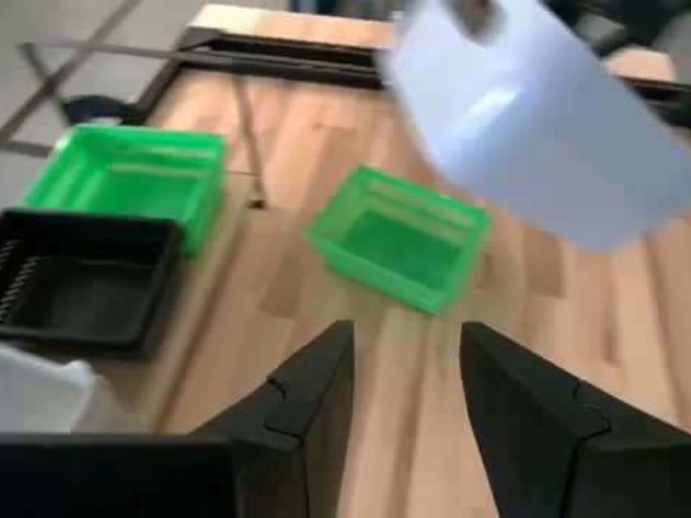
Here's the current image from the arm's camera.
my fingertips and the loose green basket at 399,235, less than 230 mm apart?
no

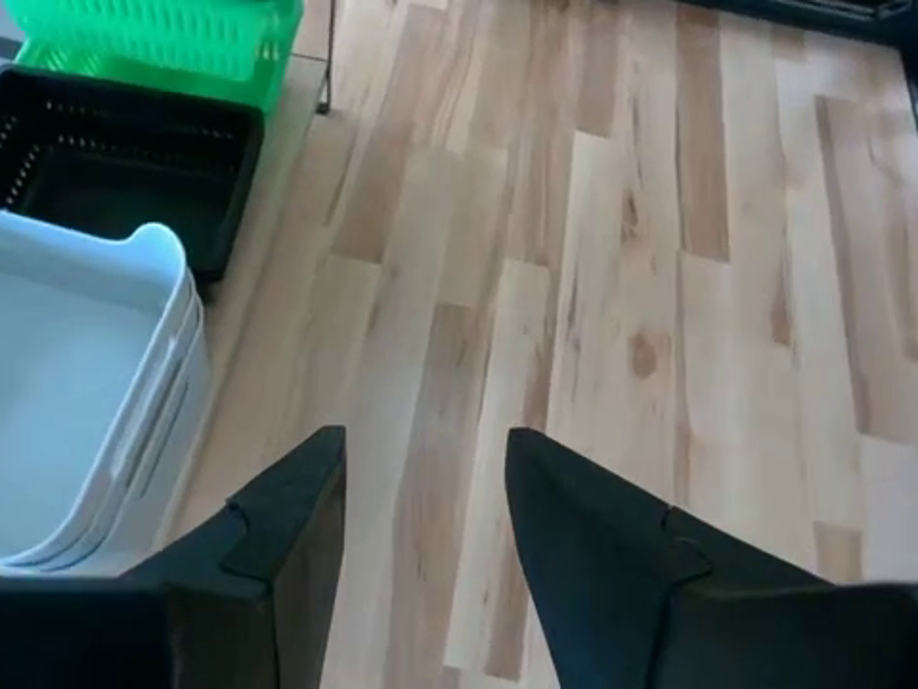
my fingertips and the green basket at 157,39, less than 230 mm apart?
no

